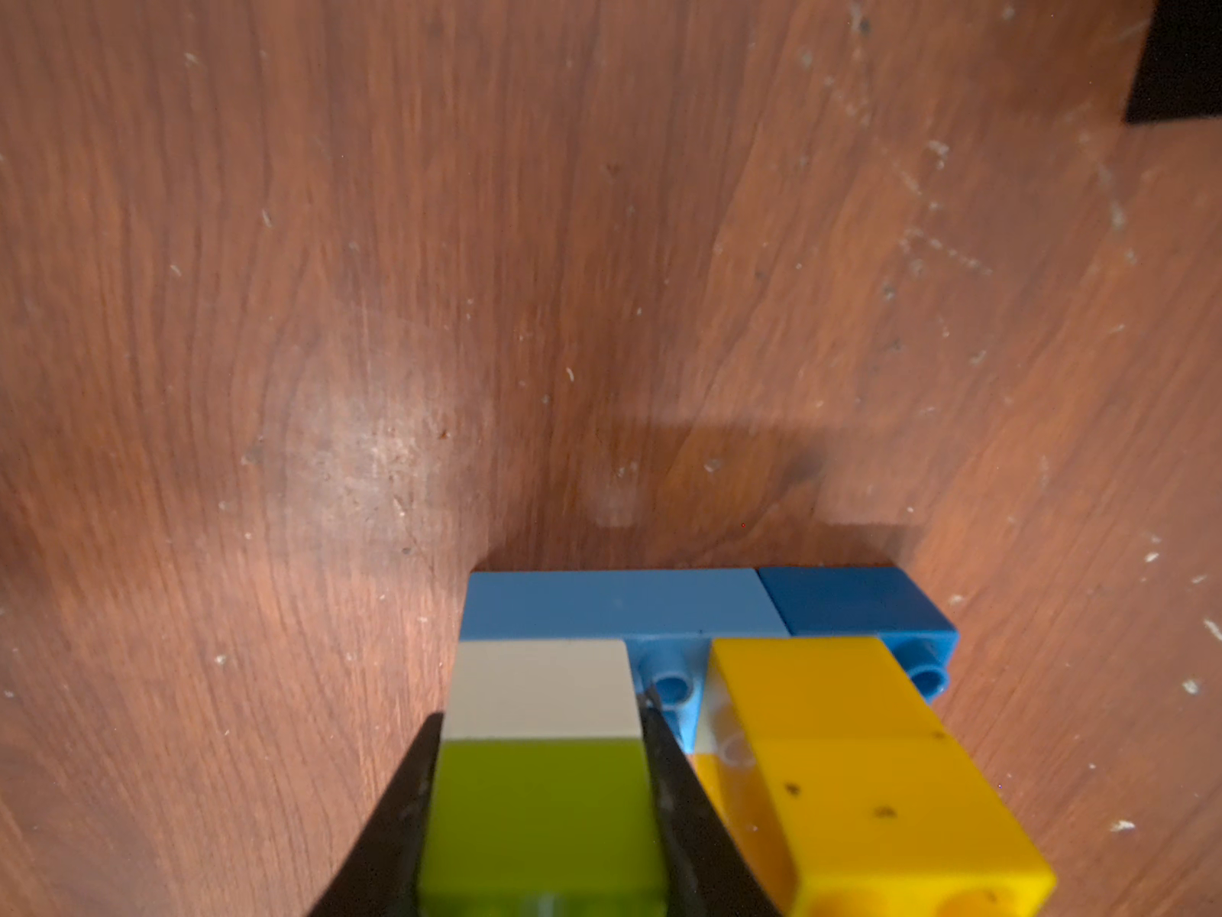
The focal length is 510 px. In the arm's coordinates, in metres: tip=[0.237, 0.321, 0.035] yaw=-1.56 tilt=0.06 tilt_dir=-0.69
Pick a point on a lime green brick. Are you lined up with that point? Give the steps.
Lime green brick: pixel (541, 819)
Spot straight below the gripper: (559, 636)
Error right in the picture ≈ -0.004 m
Error up in the picture ≈ 0.015 m (measured in the arm's xy plane; from this camera angle, the point appears below the landing spot)
Picture right, in the arm's axes = (cos(yaw), sin(yaw)) = (cos(-1.56), sin(-1.56)) = (0.011, -1.000)
Picture up, in the arm's axes = (-sin(yaw), cos(yaw)) = (1.000, 0.011)
Move = error right × picture right + error up × picture up = -0.004 × (0.011, -1.000) + 0.015 × (1.000, 0.011) = (0.015, 0.004) m
Goal = tip + move = (0.237, 0.321) + (0.015, 0.004) = (0.252, 0.325) m
Length of the move = √(0.015² + 0.004²) = 0.016 m
Lined up (within 0.02 m)? 0.016 < 0.02, so yes
